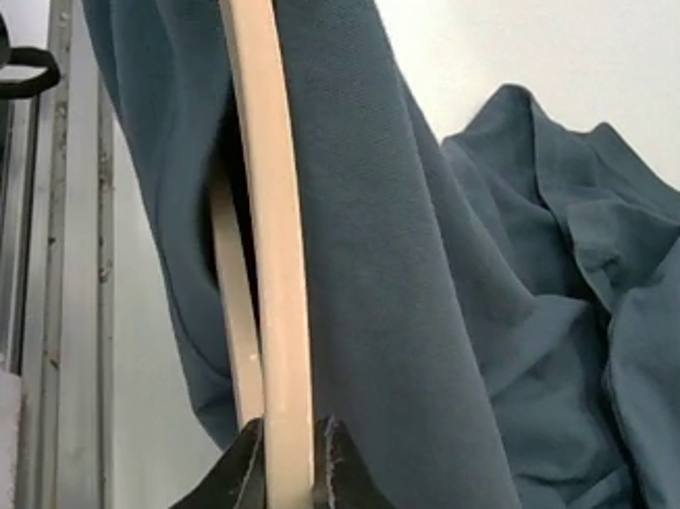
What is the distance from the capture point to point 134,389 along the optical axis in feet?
1.346

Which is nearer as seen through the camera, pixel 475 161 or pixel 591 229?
pixel 591 229

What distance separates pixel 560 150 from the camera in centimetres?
56.0

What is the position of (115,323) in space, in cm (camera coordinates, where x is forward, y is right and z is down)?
(43.7, -12.1, 3.7)

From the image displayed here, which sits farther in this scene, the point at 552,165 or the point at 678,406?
the point at 552,165

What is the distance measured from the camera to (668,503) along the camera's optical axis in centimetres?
35.2

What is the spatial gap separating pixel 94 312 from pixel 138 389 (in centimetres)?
6.3

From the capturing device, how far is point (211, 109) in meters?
0.166

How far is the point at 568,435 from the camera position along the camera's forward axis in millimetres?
382

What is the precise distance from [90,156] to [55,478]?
23.9 cm

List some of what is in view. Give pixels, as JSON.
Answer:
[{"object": "t-shirt", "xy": [541, 285]}, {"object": "hanger", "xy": [267, 150]}]

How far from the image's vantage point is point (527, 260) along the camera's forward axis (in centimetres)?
47.5

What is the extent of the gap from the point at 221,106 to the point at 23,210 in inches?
14.74

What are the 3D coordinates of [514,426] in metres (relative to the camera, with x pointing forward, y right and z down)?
(0.384, 0.084, 0.083)

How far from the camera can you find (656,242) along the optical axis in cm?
44.4

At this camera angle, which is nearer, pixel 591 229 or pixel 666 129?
pixel 591 229

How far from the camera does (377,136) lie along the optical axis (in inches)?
6.61

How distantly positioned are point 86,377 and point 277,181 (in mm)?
326
